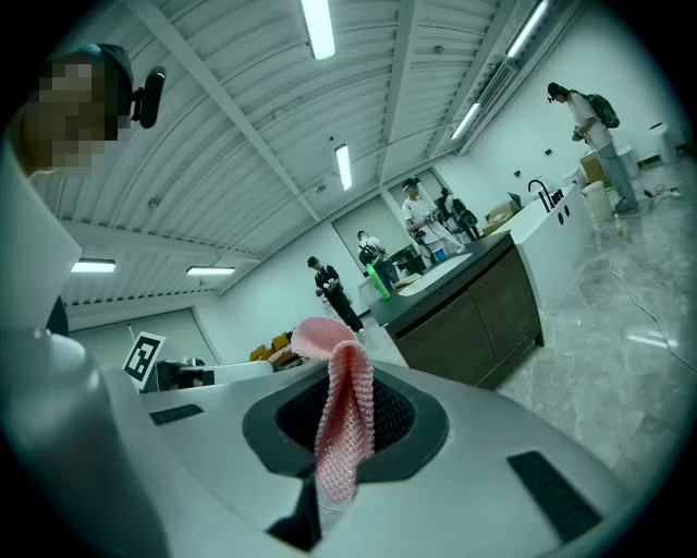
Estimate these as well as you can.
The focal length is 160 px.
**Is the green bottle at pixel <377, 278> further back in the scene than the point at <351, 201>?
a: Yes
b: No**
b: No

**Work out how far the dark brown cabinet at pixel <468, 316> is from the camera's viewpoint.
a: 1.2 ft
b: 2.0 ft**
b: 2.0 ft

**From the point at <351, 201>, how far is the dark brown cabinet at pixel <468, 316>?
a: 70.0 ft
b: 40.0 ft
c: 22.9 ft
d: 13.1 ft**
d: 13.1 ft

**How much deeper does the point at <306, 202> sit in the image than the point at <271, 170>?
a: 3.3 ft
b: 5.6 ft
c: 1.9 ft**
a: 3.3 ft

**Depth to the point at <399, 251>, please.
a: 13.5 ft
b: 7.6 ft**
a: 13.5 ft

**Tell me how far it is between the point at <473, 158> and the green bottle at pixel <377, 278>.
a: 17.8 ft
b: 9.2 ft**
a: 17.8 ft

